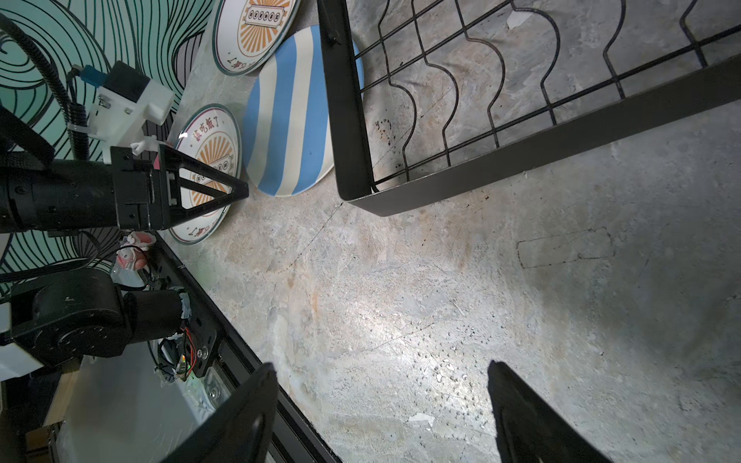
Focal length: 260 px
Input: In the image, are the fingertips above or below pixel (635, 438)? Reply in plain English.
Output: In the image, the fingertips are above pixel (635, 438).
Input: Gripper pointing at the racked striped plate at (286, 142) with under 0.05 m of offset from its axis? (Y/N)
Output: N
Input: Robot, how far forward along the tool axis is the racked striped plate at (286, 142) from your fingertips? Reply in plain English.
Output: In the gripper's forward direction, the gap from the tips to the racked striped plate at (286, 142) measures 27.6 cm.
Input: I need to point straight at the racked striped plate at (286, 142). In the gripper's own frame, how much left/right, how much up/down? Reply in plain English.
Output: To center the racked striped plate at (286, 142) on the tool axis, the gripper moves 11.4 cm to the left and 3.1 cm up.
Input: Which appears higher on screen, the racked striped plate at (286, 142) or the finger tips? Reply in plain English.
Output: In the picture, the racked striped plate at (286, 142) appears higher than the finger tips.
